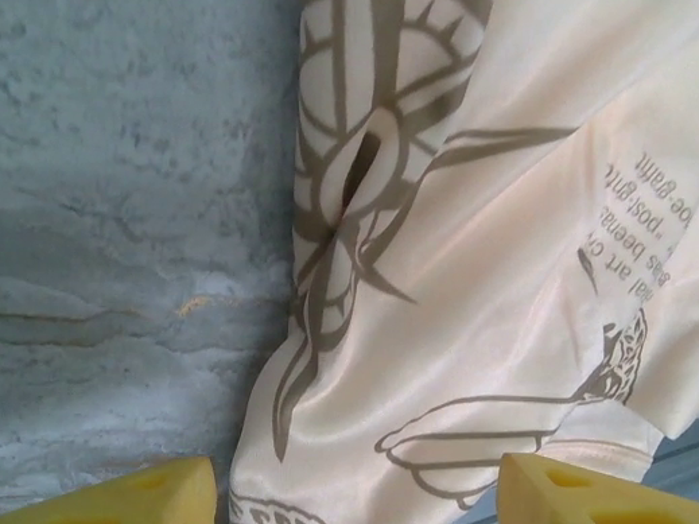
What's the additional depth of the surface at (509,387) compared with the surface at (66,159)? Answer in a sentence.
The extra depth of the surface at (509,387) over the surface at (66,159) is 0.051 metres.
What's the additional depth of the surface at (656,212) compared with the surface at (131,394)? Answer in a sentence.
The extra depth of the surface at (656,212) over the surface at (131,394) is 0.028 metres.
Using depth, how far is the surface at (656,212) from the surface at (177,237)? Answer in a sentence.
Going straight from the surface at (656,212) to the surface at (177,237) covers 0.115 metres.
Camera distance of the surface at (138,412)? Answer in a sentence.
From the viewpoint of this photo, the surface at (138,412) is 0.109 metres away.
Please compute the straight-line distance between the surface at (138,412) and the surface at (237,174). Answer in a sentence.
The Euclidean distance from the surface at (138,412) to the surface at (237,174) measures 0.055 metres.
